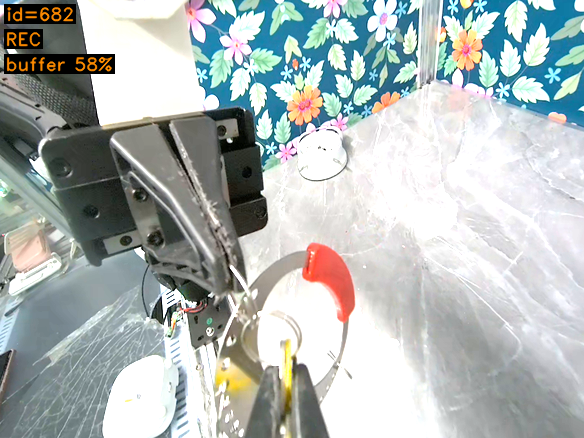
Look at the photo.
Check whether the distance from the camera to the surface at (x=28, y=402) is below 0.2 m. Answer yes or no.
No.

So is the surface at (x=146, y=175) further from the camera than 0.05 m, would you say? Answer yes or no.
Yes.

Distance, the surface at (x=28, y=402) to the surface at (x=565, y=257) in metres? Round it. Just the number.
0.85

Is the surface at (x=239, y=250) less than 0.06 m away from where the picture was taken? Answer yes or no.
No.

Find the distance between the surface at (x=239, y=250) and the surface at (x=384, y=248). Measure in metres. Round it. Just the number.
0.43

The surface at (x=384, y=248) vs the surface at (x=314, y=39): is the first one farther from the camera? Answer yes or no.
No.

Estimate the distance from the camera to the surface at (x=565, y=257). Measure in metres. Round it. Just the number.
0.40

